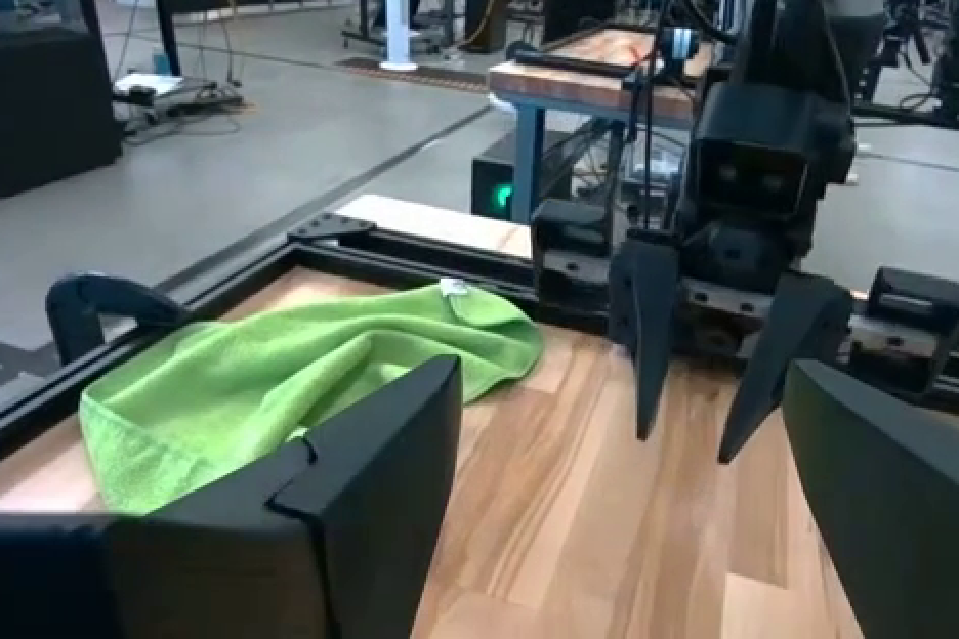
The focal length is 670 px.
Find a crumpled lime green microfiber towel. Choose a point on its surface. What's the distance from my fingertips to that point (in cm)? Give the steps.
Where the fingertips would meet: at (638, 391), depth ≈ 11.0 cm
Crumpled lime green microfiber towel: at (296, 384), depth ≈ 40.7 cm
Forward = object depth - fingertip depth = 40.7 - 11.0 = 29.7 cm
Right of the fingertips ≈ -18.3 cm
Down from the fingertips ≈ 4.8 cm
Distance = √(forward² + right² + down²) = √(29.7² + (-18.3)² + 4.8²) = 35.2 cm
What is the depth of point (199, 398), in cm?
42.1
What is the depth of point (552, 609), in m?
0.328
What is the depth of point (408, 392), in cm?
8.9
